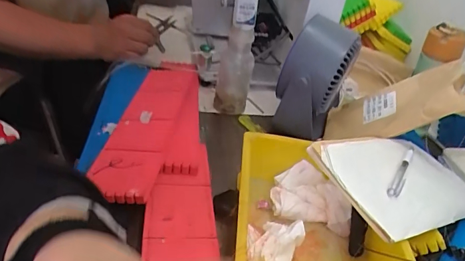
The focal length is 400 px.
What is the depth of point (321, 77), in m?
0.590
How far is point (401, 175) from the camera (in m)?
0.490
